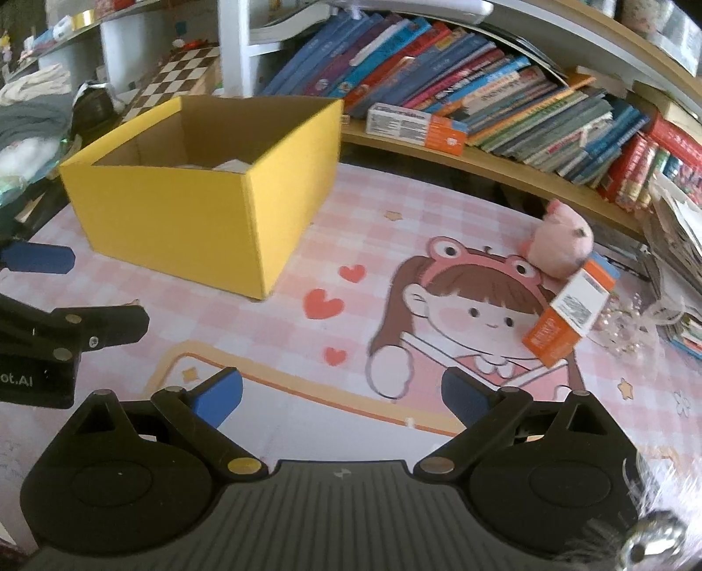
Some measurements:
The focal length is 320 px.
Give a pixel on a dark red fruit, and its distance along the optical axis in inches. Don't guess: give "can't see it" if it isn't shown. can't see it
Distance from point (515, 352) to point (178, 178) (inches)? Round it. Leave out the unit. 12
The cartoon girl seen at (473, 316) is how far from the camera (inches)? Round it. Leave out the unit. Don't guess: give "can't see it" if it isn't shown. 11
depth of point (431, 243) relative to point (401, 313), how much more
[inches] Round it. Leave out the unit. 3
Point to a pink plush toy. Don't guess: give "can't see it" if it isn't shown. (559, 245)
